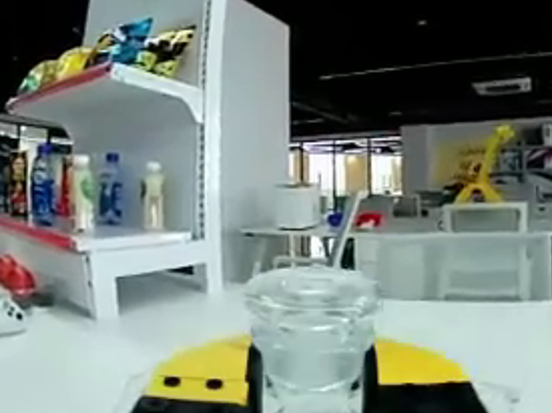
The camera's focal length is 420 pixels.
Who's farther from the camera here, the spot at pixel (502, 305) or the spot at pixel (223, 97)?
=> the spot at pixel (223, 97)
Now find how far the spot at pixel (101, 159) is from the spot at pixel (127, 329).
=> around 25.1 in
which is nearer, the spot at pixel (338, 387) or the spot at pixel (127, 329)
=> the spot at pixel (338, 387)
